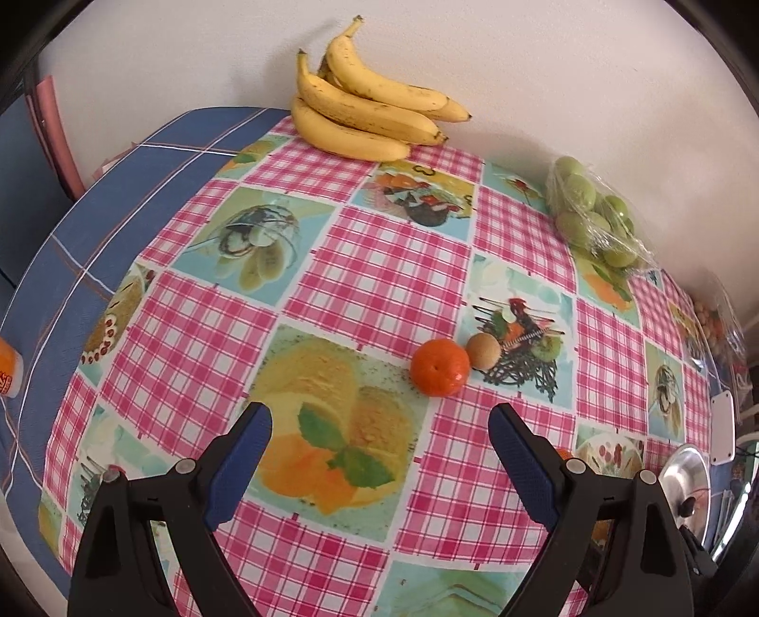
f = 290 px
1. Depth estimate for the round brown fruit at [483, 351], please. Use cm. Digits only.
19
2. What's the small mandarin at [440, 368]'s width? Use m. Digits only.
0.04
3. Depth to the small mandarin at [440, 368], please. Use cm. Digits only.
17
